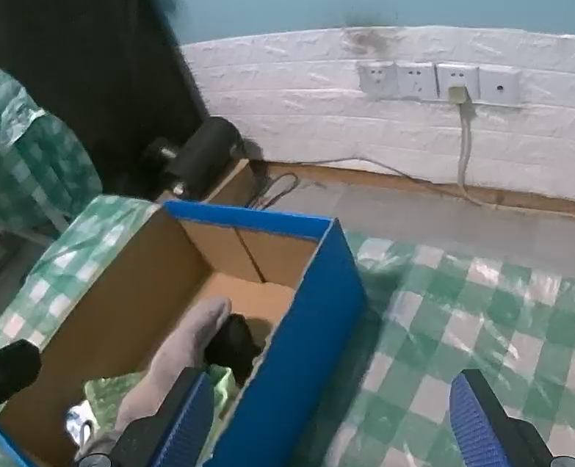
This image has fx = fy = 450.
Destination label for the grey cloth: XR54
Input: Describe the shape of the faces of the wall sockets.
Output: roughly square
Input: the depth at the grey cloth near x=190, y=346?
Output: ~359 mm.
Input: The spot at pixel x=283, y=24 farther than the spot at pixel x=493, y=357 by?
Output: ~580 mm.
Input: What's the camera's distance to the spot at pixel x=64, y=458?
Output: ~393 mm.
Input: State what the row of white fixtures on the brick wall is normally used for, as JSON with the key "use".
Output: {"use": "supplying electrical power to plugged-in devices"}
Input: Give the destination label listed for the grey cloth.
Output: XR54
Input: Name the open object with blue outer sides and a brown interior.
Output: a cardboard box
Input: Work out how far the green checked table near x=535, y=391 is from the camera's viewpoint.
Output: ~324 mm.
